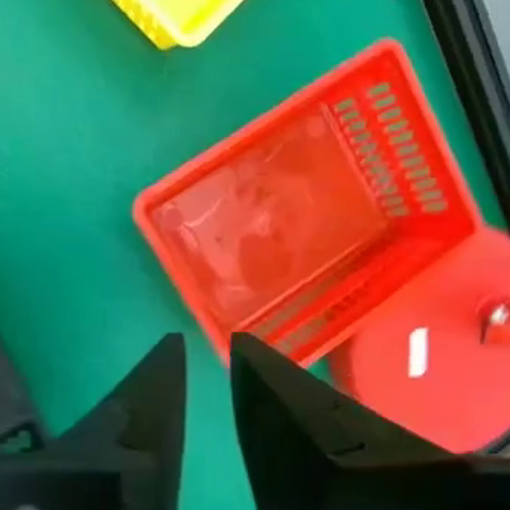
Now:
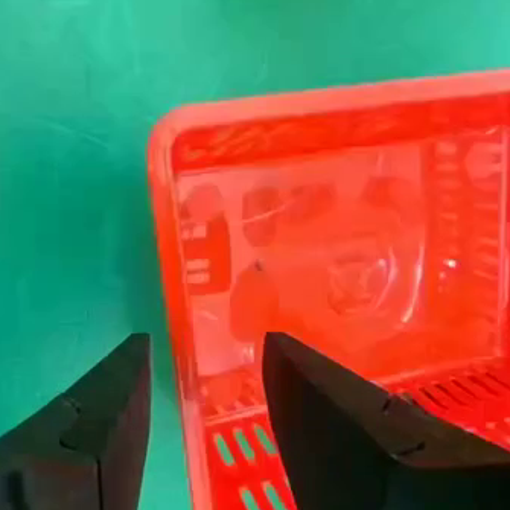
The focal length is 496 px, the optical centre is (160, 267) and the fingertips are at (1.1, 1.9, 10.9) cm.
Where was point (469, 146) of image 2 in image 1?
[306, 121]
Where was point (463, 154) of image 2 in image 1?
[305, 127]
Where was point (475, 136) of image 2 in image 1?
[306, 115]
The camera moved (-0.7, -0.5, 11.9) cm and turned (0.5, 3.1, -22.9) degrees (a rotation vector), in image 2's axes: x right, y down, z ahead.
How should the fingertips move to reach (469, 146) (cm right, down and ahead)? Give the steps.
In image 1: (306, 121)
Lens distortion: small
With the camera's turn undone = (306, 121) rotated by (-0.5, -3.1, 22.9) degrees = (321, 190)
Shift in x = 321 − 469 = -148 px
Pixels from centre = 321 − 160 = 161 px
Depth = (focal length × move right − pixels from centre × move ahead) / shift = (496 × (-0.7) − 161 × 11.9) / (-148) = (-347.2 − 1915.9) / (-148) = -2263.1 / (-148) = 15.3 cm
Right of the camera = (x − centre x) × depth / focal length = (469 − 160) × 15.3 / 496 = 9.5 cm
Down from the camera = (y − centre y) × depth / focal length = (146 − 267) × 15.3 / 496 = -3.7 cm
Offset = (right, down, depth) − fingertips = (9.5, -3.7, 15.3) − (1.1, 1.9, 10.9) = (8.4, -5.6, 4.4) cm
Between the fingers? no
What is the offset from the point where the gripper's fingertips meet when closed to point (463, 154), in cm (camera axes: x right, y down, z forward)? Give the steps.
In image 1: (305, 127)
Lens distortion: small
With the camera's turn undone = (305, 127) rotated by (-0.5, -3.1, 22.9) degrees = (318, 195)
Shift in x = 318 − 463 = -145 px
Pixels from centre = 318 − 160 = 158 px
Depth = (focal length × move right − pixels from centre × move ahead) / shift = (496 × (-0.7) − 158 × 11.9) / (-145) = (-347.2 − 1880.2) / (-145) = -2227.4 / (-145) = 15.4 cm
Right of the camera = (x − centre x) × depth / focal length = (463 − 160) × 15.4 / 496 = 9.4 cm
Down from the camera = (y − centre y) × depth / focal length = (154 − 267) × 15.4 / 496 = -3.5 cm
Offset = (right, down, depth) − fingertips = (9.4, -3.5, 15.4) − (1.1, 1.9, 10.9) = (8.3, -5.4, 4.5) cm
Between the fingers? no
